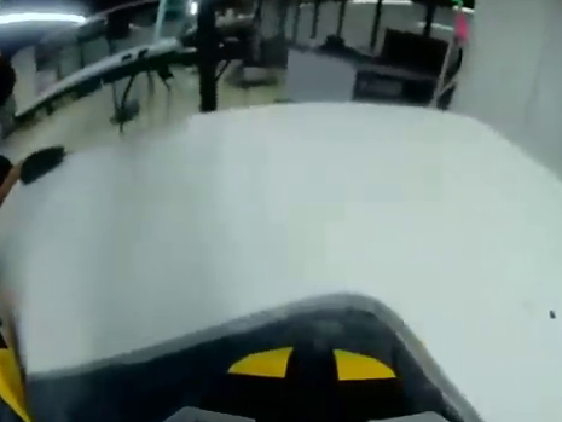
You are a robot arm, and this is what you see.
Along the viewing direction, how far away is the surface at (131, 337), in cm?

Approximately 11.5 cm.

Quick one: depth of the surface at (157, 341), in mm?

Estimated at 116 mm.

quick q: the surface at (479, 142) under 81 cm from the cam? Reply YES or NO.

YES.

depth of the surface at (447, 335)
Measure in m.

It's about 0.114 m away.

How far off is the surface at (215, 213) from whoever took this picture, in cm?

Its depth is about 19.8 cm.

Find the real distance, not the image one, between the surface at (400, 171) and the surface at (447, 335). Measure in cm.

Somewhere around 19.8 cm.

